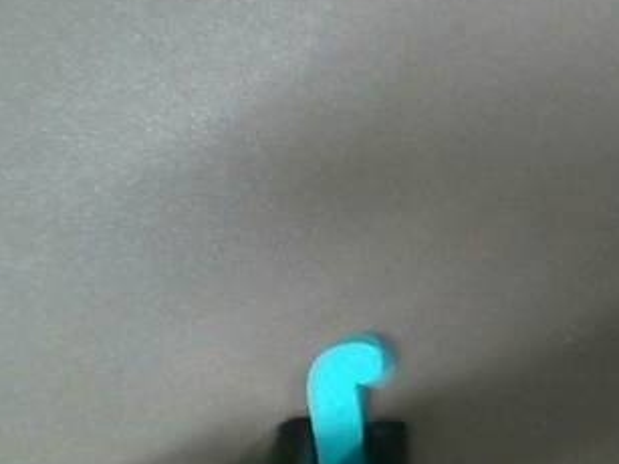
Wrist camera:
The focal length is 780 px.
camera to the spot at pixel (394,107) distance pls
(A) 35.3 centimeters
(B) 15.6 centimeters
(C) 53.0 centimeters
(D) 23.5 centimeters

(B) 15.6 centimeters

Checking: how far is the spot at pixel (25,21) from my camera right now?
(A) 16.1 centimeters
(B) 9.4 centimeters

(A) 16.1 centimeters

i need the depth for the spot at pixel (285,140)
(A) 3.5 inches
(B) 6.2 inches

(B) 6.2 inches

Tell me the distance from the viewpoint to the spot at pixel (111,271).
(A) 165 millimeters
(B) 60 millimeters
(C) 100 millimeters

(A) 165 millimeters

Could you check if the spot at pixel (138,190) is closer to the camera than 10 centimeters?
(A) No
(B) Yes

(A) No

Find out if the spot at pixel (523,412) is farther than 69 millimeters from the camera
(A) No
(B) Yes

(B) Yes

